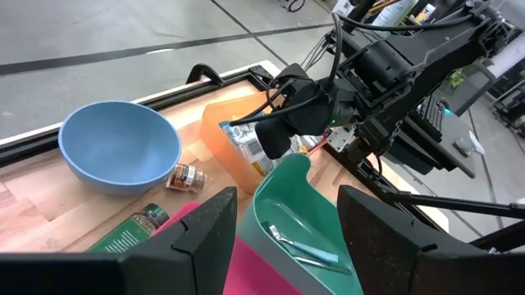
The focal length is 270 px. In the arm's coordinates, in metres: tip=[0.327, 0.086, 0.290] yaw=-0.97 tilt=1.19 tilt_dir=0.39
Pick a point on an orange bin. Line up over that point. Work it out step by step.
Orange bin: at (215, 133)
Going straight down, the gripper lands: below the picture
Offset right in the picture ≈ 0.017 m
Offset up in the picture ≈ 0.308 m
Picture right, in the arm's axes = (cos(yaw), sin(yaw)) = (cos(-0.97), sin(-0.97)) = (0.565, -0.825)
Picture up, in the arm's axes = (-sin(yaw), cos(yaw)) = (0.825, 0.565)
Move = offset right * picture right + offset up * picture up = 0.017 * (0.565, -0.825) + 0.308 * (0.825, 0.565) = (0.264, 0.160) m
Goal = tip + move = (0.327, 0.086) + (0.264, 0.160) = (0.591, 0.246) m
Length of the move = sqrt(0.264^2 + 0.160^2) = 0.309 m
Lined up before the move (within 0.02 m)? 0.309 >= 0.02, so no
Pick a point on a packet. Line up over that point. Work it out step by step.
Packet: at (247, 142)
Going straight down, the gripper lands: below the picture
Offset right in the picture ≈ 0.077 m
Offset up in the picture ≈ 0.300 m
Picture right, in the arm's axes = (cos(yaw), sin(yaw)) = (cos(-0.97), sin(-0.97)) = (0.565, -0.825)
Picture up, in the arm's axes = (-sin(yaw), cos(yaw)) = (0.825, 0.565)
Move = offset right * picture right + offset up * picture up = 0.077 * (0.565, -0.825) + 0.300 * (0.825, 0.565) = (0.291, 0.106) m
Goal = tip + move = (0.327, 0.086) + (0.291, 0.106) = (0.618, 0.192) m
Length of the move = sqrt(0.291^2 + 0.106^2) = 0.310 m
Lined up before the move (within 0.02 m)? 0.310 >= 0.02, so no
